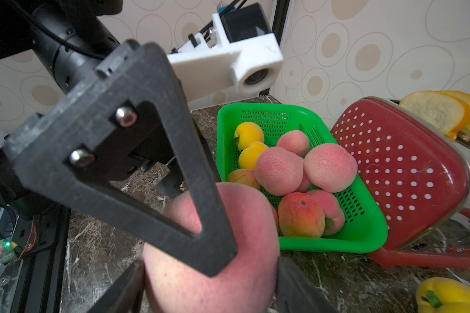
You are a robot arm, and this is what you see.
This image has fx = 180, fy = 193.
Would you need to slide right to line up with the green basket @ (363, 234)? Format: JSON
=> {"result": true}
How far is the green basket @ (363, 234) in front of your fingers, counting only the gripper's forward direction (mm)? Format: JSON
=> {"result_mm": 147}
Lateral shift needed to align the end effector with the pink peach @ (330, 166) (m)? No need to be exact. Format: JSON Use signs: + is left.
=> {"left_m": -0.20}
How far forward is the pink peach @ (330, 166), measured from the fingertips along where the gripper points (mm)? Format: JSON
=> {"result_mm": 212}
